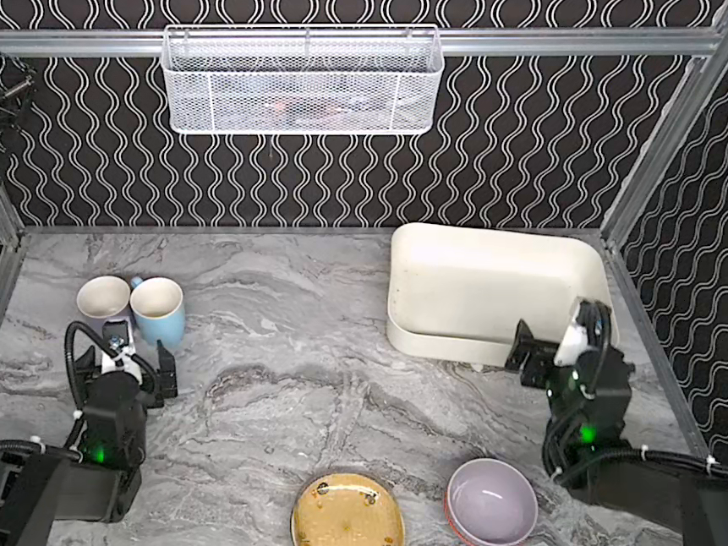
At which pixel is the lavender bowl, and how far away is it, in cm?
(491, 503), 85.7 cm
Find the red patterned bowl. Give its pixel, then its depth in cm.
(463, 537), 80.3 cm
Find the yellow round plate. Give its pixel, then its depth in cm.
(348, 530), 84.7 cm
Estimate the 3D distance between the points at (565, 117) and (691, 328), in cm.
40.5
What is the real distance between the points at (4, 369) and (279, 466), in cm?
48.1
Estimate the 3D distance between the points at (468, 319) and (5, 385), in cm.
80.0
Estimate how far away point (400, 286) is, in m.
1.140
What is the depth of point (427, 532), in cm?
87.0
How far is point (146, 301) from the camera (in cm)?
101.3
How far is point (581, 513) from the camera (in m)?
0.885
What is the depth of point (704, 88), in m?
0.990
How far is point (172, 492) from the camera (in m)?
0.906
